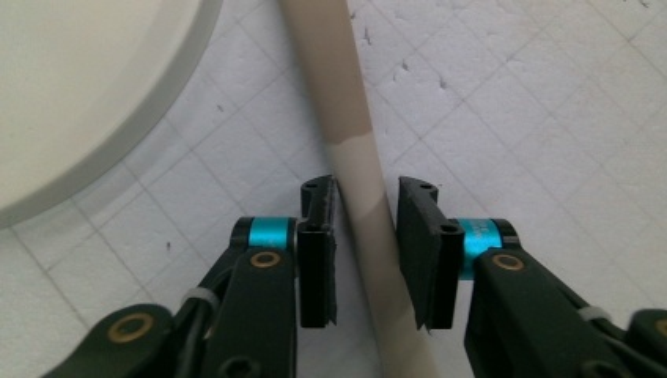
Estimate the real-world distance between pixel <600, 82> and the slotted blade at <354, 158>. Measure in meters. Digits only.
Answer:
0.094
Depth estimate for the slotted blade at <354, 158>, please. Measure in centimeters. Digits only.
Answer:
9.1
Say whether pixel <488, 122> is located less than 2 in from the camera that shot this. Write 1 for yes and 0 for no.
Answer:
0
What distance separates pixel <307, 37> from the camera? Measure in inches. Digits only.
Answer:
3.6
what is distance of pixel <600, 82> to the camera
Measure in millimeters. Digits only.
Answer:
117
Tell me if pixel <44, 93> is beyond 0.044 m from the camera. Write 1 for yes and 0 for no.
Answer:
1
